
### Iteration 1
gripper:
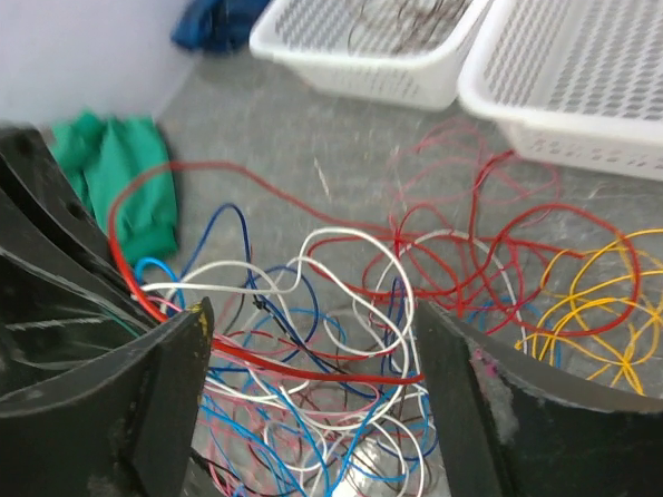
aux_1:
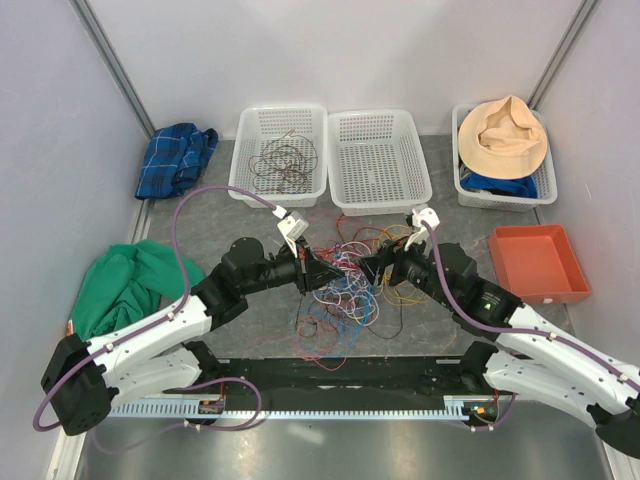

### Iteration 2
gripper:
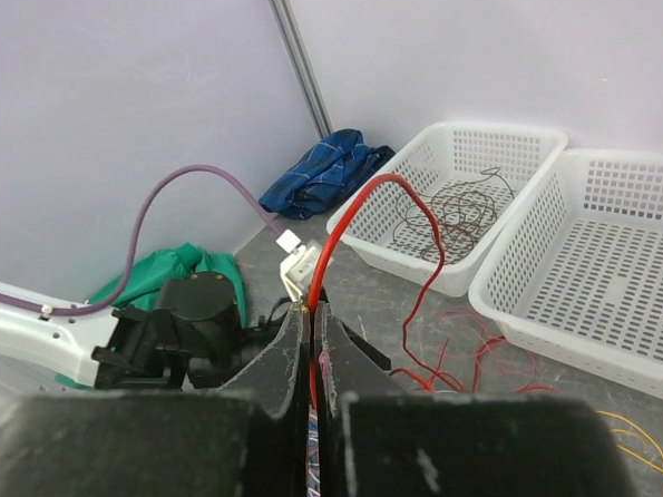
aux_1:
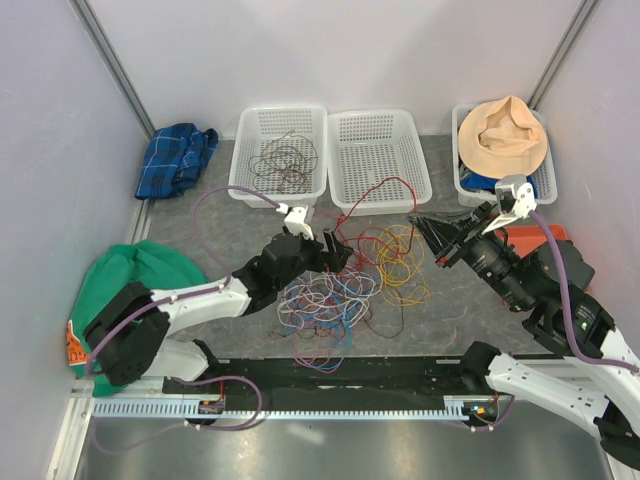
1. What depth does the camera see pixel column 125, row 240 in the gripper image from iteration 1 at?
Depth: 21.0 inches.
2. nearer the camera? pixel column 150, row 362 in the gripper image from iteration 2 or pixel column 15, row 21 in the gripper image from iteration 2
Pixel column 150, row 362 in the gripper image from iteration 2, it seems.
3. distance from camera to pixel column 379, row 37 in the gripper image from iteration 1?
Its depth is about 21.9 inches.
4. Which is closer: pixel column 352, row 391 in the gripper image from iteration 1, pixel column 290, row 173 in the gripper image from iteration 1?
The nearer one is pixel column 352, row 391 in the gripper image from iteration 1.
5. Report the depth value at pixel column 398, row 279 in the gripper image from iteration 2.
It's about 28.6 inches away.
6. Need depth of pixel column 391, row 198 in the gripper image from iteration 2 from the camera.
Its depth is about 31.6 inches.
